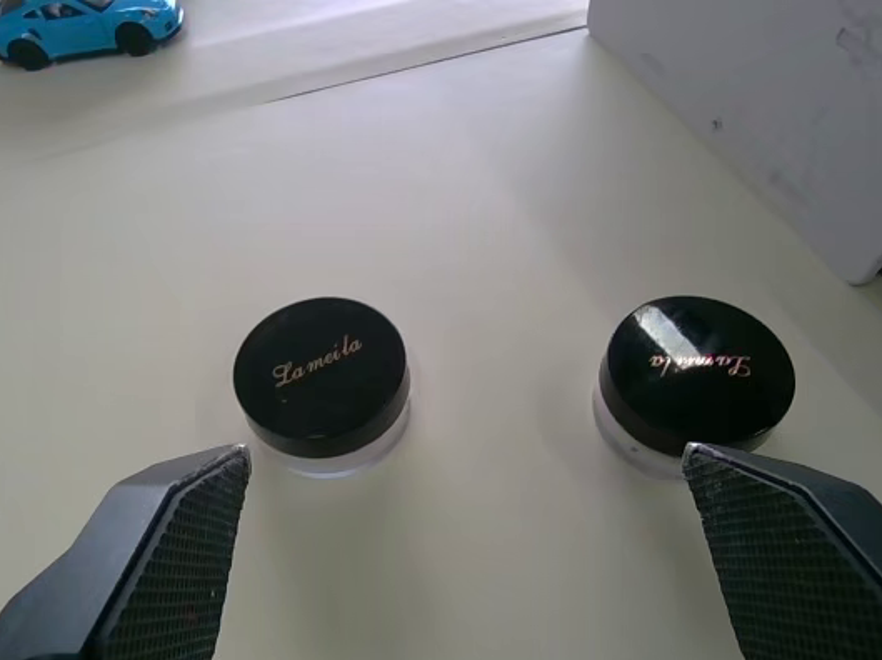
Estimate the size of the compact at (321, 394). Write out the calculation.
Physical size ~ 5.3 cm
Opposite edges: (321, 299), (321, 475)
Apparent size = 475 - 299 = 176 px
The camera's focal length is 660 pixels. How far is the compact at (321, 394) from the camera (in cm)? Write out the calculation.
Depth = focal length * physical size / apparent size = 660 * 5.3 / 176 = 19.9 cm
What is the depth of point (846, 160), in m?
0.214
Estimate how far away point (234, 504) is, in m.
0.096
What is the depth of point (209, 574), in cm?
8.3
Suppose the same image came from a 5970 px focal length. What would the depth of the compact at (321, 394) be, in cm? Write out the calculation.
Depth = focal length * physical size / apparent size = 5970 * 5.3 / 176 = 179.8 cm
